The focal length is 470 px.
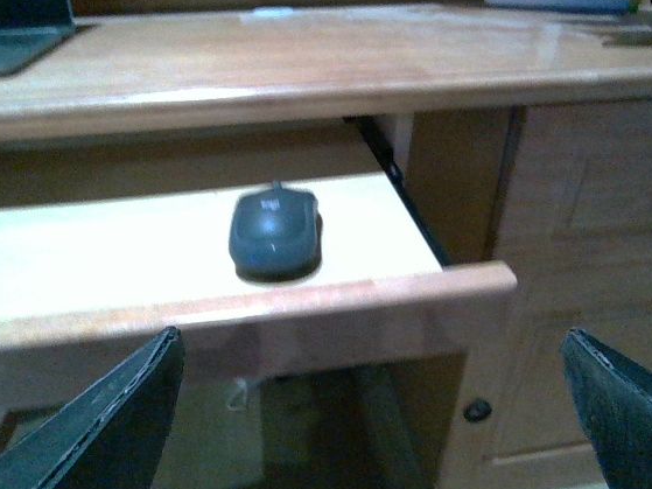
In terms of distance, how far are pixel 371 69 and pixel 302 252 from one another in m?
0.21

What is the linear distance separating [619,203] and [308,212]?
1.216 ft

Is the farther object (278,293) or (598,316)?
(598,316)

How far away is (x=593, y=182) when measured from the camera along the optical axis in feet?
1.51

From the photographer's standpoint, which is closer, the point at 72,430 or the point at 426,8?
the point at 72,430

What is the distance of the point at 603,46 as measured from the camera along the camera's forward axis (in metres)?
0.48

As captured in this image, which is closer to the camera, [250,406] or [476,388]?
[476,388]

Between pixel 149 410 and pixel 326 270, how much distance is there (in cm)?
20.8

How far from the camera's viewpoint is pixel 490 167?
0.47 m

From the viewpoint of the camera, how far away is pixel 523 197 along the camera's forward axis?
0.46 m

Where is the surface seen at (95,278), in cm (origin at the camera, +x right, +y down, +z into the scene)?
(-14.6, 2.1, 29.3)

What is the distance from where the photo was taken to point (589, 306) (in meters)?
0.57

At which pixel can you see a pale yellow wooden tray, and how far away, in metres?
(98,249), 0.321 metres

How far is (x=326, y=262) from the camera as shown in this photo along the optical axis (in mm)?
298

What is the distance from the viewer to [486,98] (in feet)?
1.25

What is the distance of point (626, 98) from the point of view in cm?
41.2

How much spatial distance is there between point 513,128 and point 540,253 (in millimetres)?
157

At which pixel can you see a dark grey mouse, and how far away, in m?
(274, 232), 0.276 m

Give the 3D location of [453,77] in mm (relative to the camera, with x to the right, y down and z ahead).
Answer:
(105, -138, 380)
